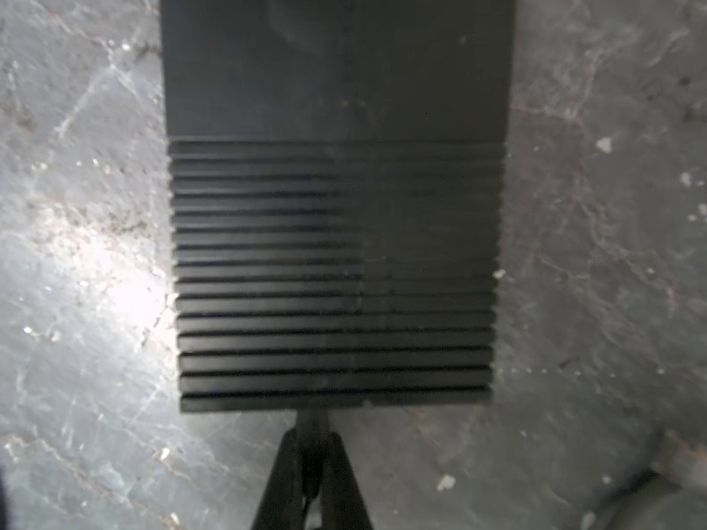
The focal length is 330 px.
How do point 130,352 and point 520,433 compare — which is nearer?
point 130,352

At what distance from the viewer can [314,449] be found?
0.08 metres

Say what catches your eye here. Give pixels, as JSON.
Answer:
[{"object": "thin black plug", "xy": [312, 421]}, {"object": "switch", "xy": [333, 221]}]

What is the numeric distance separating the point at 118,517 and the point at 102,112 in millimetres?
110

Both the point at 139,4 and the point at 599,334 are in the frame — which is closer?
the point at 139,4

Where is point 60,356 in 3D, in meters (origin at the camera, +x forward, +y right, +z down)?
(0.083, -0.082, 0.024)

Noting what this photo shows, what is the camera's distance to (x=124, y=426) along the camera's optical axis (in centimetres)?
8.9

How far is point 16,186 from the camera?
0.07m

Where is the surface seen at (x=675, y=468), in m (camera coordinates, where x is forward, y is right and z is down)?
(0.098, 0.084, 0.050)

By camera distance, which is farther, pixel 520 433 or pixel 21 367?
pixel 520 433

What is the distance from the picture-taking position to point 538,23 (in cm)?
9.1

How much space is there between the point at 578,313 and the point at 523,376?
0.078 ft

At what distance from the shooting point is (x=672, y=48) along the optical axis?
0.10 metres

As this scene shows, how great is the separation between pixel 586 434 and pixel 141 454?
136 mm

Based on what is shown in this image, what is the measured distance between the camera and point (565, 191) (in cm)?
10.0

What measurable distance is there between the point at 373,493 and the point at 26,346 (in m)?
0.11

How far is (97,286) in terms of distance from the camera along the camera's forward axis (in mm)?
82

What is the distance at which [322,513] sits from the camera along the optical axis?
0.213 ft
